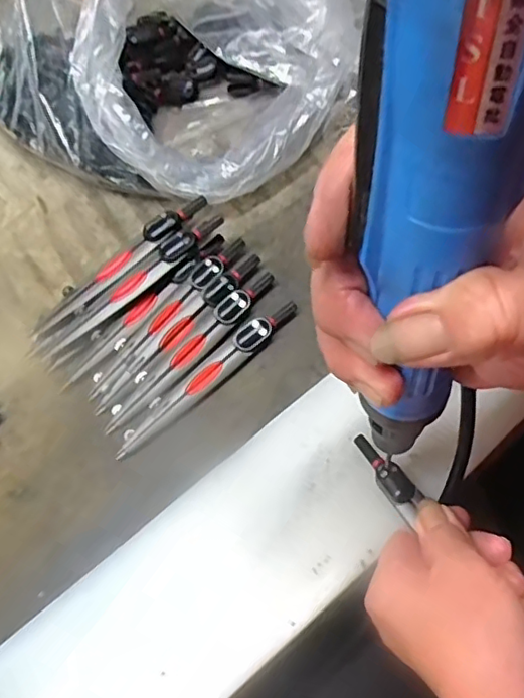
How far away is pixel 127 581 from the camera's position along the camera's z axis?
11.52 inches

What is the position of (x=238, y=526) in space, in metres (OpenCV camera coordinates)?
(-0.011, 0.093, 0.296)

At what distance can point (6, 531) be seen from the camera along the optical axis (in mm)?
324

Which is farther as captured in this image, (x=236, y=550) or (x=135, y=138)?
(x=135, y=138)

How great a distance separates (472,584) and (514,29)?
0.595 ft

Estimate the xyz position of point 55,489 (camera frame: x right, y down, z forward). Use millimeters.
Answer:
(-111, 80, 334)

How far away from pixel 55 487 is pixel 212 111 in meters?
0.29

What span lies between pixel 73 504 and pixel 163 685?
0.365 ft

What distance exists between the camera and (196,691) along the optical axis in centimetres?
25.4

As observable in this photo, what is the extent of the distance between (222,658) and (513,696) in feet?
0.45

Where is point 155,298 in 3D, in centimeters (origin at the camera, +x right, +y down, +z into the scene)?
(-6.0, -2.5, 37.8)

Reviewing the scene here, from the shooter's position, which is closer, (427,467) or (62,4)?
(427,467)

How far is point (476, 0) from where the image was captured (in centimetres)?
10.4

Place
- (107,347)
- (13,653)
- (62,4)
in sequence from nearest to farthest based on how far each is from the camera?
(13,653) < (107,347) < (62,4)

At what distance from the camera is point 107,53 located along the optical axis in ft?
1.32

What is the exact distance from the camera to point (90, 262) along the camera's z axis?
421 mm

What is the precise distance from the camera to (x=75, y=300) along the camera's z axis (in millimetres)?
383

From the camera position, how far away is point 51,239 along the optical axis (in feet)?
1.42

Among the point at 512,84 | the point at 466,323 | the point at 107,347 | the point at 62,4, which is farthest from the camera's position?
the point at 62,4

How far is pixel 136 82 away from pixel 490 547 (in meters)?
0.40

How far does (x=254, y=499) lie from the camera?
30.3 cm

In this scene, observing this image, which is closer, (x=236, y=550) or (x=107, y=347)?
(x=236, y=550)
